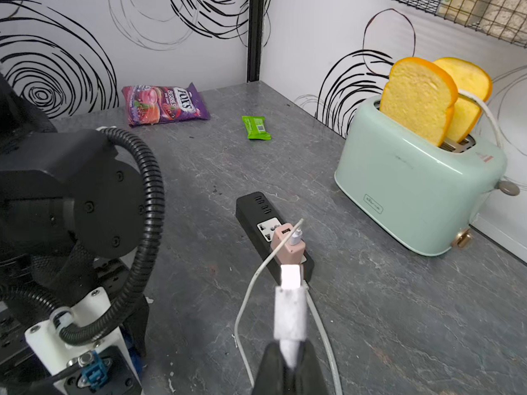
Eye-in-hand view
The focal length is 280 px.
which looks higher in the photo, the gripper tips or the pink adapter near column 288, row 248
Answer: the pink adapter near column 288, row 248
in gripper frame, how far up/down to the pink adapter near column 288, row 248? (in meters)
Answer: down by 0.114 metres
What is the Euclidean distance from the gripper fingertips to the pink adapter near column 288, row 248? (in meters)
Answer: around 0.239 metres
